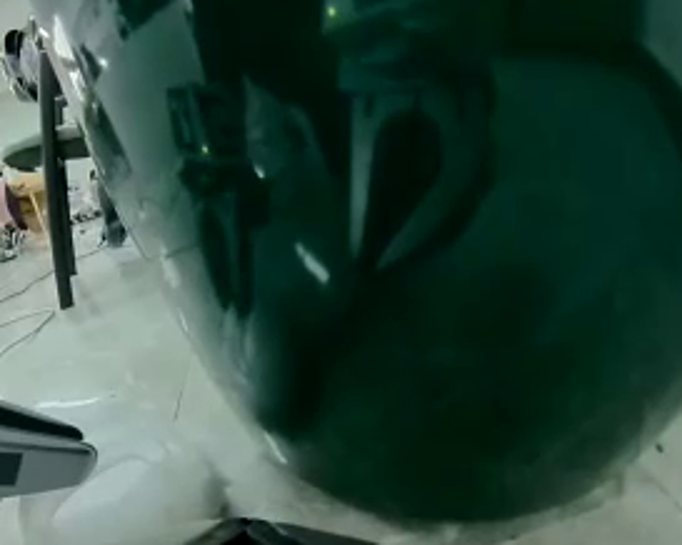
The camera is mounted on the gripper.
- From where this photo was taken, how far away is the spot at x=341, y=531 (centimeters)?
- about 22.8 cm
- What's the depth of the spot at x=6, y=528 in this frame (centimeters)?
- about 19.8 cm
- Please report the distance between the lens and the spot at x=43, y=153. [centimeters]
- about 69.7 cm
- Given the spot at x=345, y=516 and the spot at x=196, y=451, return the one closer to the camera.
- the spot at x=345, y=516
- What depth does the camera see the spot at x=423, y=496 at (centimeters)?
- about 21.6 cm
